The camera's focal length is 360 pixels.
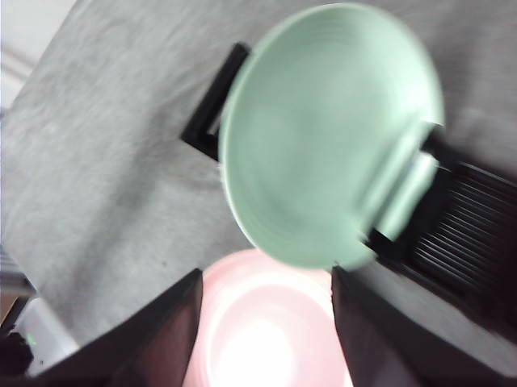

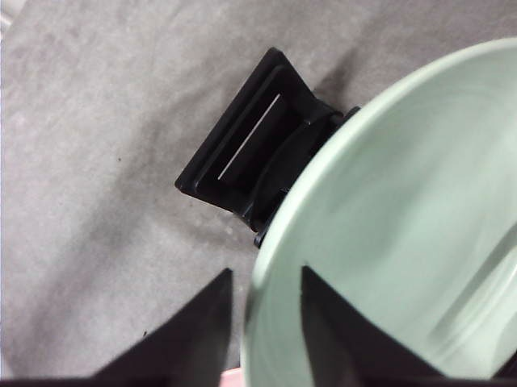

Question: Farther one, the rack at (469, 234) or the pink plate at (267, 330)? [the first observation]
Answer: pink plate

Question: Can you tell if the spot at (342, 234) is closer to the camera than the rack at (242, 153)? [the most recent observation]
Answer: yep

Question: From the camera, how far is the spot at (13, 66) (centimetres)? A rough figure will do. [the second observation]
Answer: 51

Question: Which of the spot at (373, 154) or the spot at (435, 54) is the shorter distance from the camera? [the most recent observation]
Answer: spot at (373, 154)

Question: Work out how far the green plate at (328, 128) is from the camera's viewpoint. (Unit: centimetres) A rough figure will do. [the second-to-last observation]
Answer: 29

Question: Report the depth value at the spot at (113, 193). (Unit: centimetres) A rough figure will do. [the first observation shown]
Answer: 50

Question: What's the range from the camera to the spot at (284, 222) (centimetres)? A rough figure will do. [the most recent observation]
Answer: 10

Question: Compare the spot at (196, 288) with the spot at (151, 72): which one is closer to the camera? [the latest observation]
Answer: spot at (196, 288)

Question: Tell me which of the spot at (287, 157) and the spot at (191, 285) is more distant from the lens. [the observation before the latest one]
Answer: spot at (287, 157)

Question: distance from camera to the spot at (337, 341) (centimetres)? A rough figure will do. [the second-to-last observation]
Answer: 32

